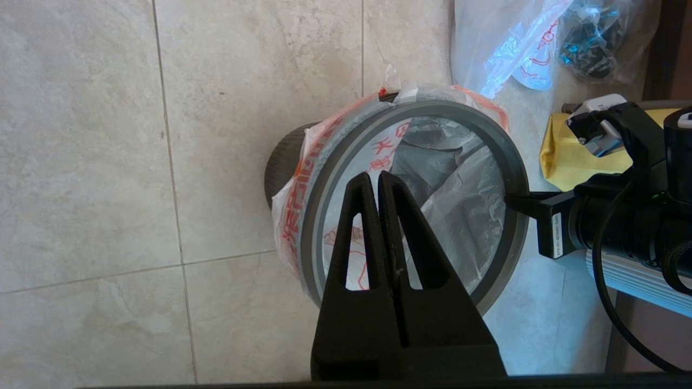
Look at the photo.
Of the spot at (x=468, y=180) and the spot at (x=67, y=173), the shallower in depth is the spot at (x=468, y=180).
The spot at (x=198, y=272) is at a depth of 546 millimetres.
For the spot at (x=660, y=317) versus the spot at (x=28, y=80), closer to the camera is the spot at (x=28, y=80).
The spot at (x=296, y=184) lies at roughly 293 millimetres from the camera.
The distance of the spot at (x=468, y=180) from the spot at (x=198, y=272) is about 420 millimetres.
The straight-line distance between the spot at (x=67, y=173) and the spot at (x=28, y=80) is 119 millimetres.
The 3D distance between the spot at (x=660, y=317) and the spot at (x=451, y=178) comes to 1014 millimetres.
